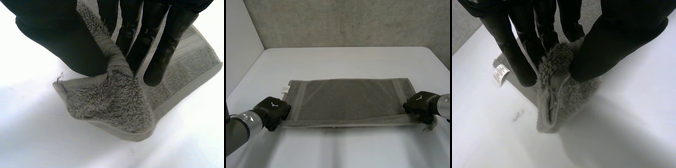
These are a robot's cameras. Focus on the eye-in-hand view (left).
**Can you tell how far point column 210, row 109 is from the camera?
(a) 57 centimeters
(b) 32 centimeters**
(b)

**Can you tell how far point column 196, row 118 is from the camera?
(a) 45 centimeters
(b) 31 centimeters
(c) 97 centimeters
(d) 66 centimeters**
(b)

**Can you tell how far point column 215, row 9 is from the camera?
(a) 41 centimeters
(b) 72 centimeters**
(a)

